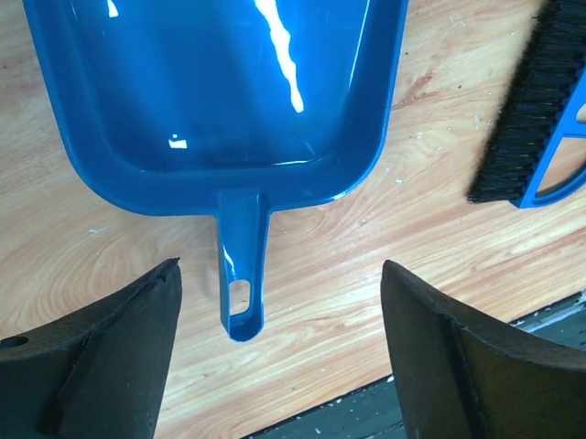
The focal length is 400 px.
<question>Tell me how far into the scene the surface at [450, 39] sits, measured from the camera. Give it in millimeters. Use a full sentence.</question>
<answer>From the viewpoint of this photo, the surface at [450, 39] is 168 millimeters away.</answer>
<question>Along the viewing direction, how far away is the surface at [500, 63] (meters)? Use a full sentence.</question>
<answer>The surface at [500, 63] has a depth from the camera of 0.180 meters.</answer>
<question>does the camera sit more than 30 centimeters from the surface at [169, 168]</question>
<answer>No.</answer>
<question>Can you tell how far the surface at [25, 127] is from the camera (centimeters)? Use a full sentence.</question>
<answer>The range from the camera to the surface at [25, 127] is 14.1 centimeters.</answer>
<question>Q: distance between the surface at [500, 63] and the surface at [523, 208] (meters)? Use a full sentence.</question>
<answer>The real-world distance between the surface at [500, 63] and the surface at [523, 208] is approximately 0.085 meters.</answer>
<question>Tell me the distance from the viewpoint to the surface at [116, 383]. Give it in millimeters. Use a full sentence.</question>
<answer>The camera sees the surface at [116, 383] at a depth of 86 millimeters.</answer>
